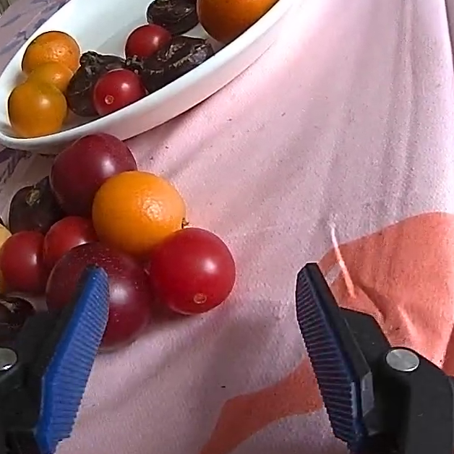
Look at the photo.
If the robot picked up the white plate seen at (102,16), it would carry it to the red tomato seen at (191,267) by moving it to the right in the frame.
the on-screen vertical direction for getting the white plate seen at (102,16) to the dark round fruit seen at (130,296) is down
Toward the white plate seen at (102,16), the red tomato seen at (191,267) must move in the image in this vertical direction: up.
toward the white plate seen at (102,16), the camera-relative depth direction for the red tomato seen at (191,267): farther
the dark round fruit seen at (130,296) is the destination; in depth from the camera, the white plate seen at (102,16) goes closer
To bring the dark round fruit seen at (130,296) to the horizontal middle of the image, push it to the right.
